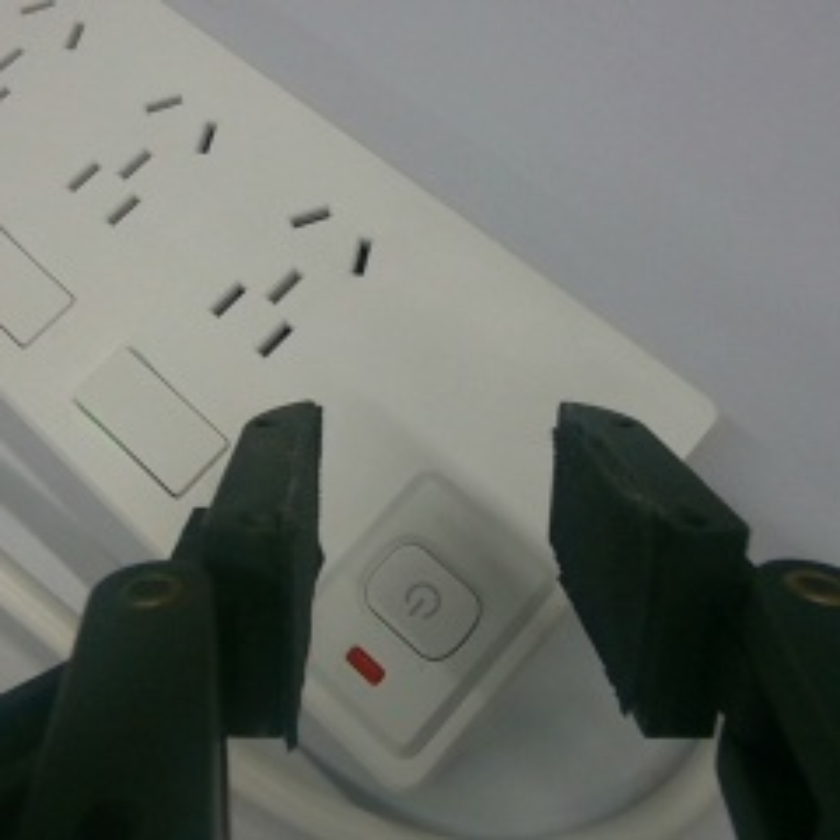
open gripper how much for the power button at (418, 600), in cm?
roughly 1.8 cm
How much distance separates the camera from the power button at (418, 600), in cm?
Looks like 12.2 cm.
